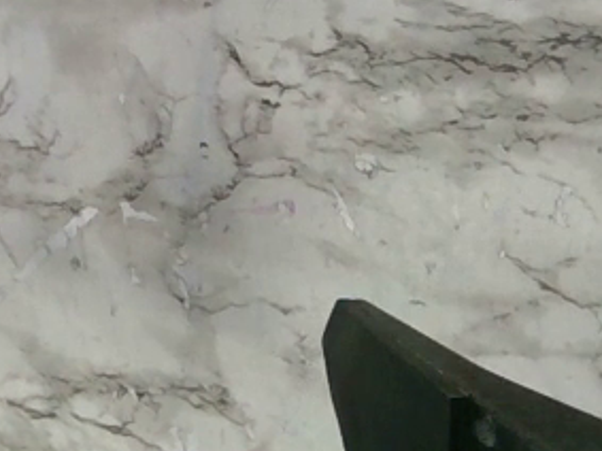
### How far does the camera sit from the spot at (339, 218)?
Around 314 mm

### Is the spot at (313, 435) or is the spot at (571, 341) the farther one from the camera?
The spot at (313, 435)

### How far back from the lens is the spot at (271, 301)?
Around 334 mm

### Please determine how far apart the spot at (571, 341) and the spot at (271, 301) are.
Around 98 mm

### In this picture, how far from the camera is the spot at (513, 15)?
Around 274 mm

